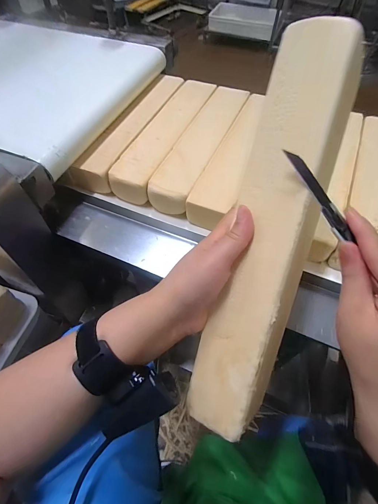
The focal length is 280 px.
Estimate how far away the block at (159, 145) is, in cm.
58.2
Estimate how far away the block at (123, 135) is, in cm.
59.5
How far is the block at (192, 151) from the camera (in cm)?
56.2
